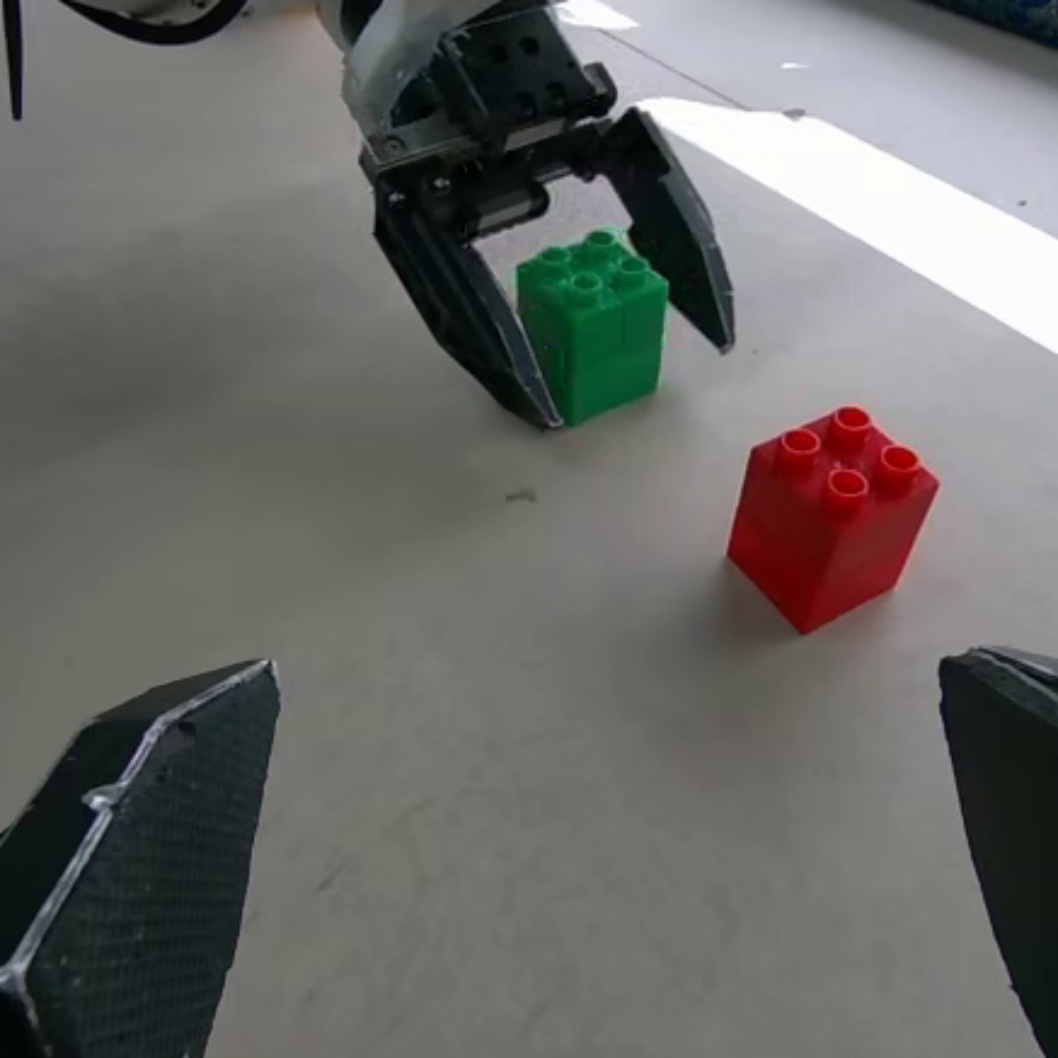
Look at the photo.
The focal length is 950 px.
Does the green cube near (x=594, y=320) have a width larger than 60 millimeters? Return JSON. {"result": false}
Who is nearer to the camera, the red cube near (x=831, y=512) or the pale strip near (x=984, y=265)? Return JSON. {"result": "red cube"}
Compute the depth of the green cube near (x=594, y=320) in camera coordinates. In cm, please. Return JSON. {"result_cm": 24.4}
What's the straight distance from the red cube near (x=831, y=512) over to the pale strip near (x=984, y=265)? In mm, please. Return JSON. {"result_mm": 178}
